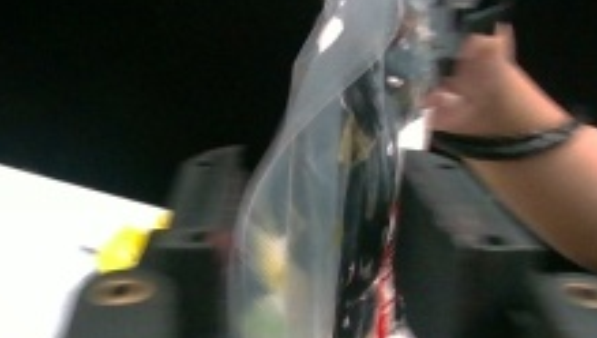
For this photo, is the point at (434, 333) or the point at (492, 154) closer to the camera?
point at (434, 333)
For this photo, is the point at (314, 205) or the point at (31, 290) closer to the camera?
point at (314, 205)
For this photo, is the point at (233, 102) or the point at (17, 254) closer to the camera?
point at (17, 254)
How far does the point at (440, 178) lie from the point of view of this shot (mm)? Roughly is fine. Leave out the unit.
98
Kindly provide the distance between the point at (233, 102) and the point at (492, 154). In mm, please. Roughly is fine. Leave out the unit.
620
